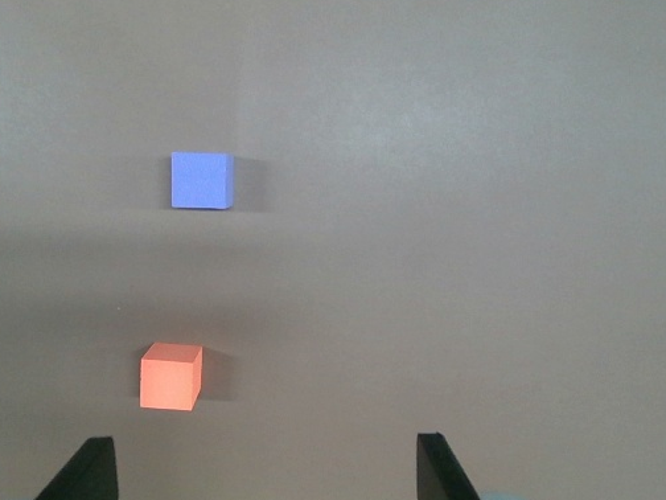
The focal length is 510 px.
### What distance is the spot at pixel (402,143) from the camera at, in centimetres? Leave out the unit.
61.3

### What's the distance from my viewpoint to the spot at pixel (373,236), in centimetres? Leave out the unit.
62.9

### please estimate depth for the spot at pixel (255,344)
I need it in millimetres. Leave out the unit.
645

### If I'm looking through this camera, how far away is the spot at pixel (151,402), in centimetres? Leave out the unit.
58.9

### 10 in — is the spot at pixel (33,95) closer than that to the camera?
No

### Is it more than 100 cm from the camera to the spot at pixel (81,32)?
No

